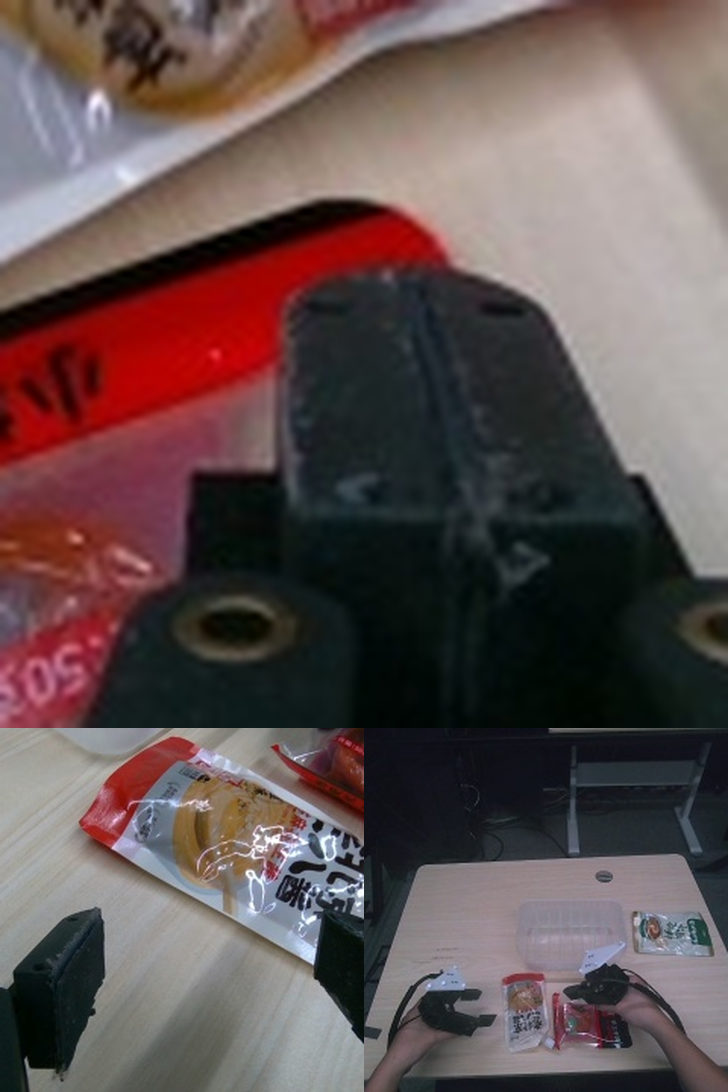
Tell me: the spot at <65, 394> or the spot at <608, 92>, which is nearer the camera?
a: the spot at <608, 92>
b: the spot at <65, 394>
b: the spot at <65, 394>
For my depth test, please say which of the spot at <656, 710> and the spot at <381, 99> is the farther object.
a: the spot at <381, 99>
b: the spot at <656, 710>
a: the spot at <381, 99>
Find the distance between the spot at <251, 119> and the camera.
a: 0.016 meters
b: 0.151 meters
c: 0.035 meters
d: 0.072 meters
b: 0.151 meters
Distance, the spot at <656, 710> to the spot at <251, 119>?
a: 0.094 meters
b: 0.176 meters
a: 0.094 meters
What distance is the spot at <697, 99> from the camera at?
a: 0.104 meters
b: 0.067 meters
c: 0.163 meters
c: 0.163 meters
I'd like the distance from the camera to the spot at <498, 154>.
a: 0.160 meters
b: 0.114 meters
a: 0.160 meters
